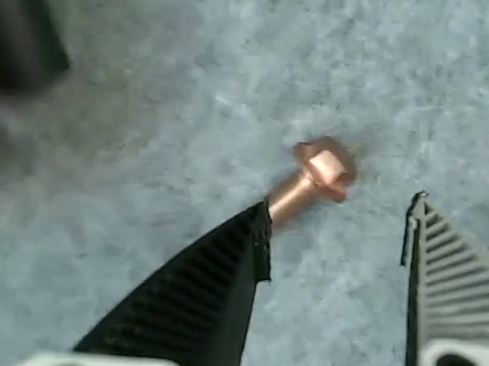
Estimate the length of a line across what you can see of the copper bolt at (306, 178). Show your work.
Physical size ≈ 1.6 cm
Opposite edges: (294, 147), (315, 198)
Size in the image = √((315 − 294)² + (198 − 147)²) = 55 px
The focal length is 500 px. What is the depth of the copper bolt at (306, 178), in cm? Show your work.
Depth = focal length × physical size ÷ size in the image = 500 × 1.6 ÷ 55 = 14.5 cm
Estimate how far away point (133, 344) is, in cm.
8.2
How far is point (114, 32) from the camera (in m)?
0.13
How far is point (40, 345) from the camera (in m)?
0.17
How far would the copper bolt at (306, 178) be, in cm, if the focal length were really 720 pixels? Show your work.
Depth = focal length × physical size ÷ size in the image = 720 × 1.6 ÷ 55 = 20.9 cm
